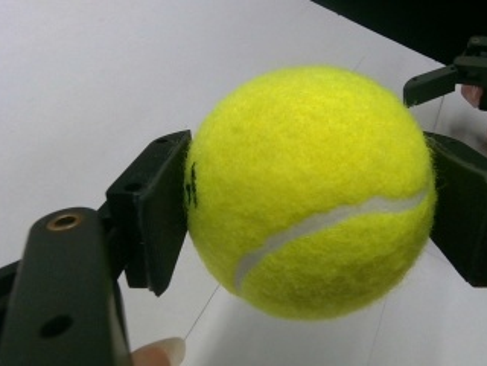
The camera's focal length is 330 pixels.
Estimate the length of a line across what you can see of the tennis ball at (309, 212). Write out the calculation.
Actual size ~ 5.3 cm
Edge pixels: (309, 66), (309, 317)
Size in the image = 317 - 66 = 251 px
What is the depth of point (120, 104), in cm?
23.9
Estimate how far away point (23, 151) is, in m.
0.201
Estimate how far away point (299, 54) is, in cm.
32.9
